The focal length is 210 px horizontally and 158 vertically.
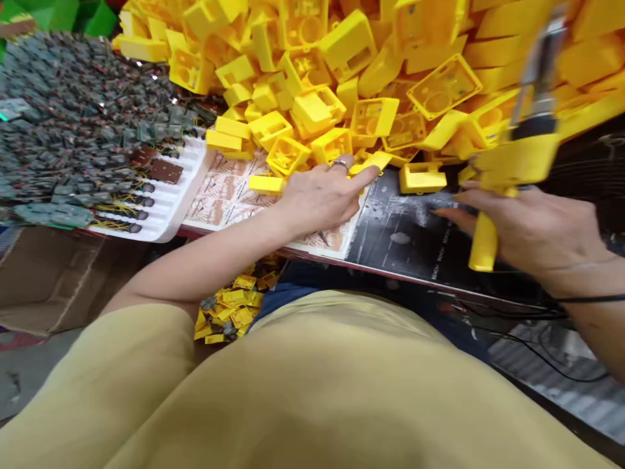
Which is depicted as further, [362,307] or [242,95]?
[362,307]

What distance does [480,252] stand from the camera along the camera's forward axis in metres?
0.202

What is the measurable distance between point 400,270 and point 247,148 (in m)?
0.301

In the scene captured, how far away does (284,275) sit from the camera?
18.02 inches

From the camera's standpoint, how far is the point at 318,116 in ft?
0.741

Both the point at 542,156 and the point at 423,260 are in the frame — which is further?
the point at 423,260

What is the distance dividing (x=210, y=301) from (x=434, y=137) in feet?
1.705

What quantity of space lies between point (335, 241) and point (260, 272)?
1.103 feet

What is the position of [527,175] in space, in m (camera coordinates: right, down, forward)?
(0.135, -0.049, 0.146)

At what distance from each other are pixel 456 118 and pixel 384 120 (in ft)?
0.220

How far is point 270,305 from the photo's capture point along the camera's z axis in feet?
1.369

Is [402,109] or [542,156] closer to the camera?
[542,156]

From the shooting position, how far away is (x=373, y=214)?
0.278 metres

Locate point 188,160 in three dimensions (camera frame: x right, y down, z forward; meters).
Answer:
(-0.186, -0.145, 0.291)

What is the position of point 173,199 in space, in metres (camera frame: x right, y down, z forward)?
(-0.196, -0.064, 0.272)

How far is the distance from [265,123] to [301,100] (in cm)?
5.4

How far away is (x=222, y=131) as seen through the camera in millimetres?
250

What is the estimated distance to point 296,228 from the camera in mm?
211

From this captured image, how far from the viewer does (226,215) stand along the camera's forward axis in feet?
0.957

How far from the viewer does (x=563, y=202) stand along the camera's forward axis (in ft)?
0.569

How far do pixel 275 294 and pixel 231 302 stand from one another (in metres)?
0.113

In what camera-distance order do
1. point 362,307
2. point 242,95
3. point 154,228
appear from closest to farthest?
point 242,95
point 154,228
point 362,307

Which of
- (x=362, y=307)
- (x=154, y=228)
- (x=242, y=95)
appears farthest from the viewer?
(x=362, y=307)
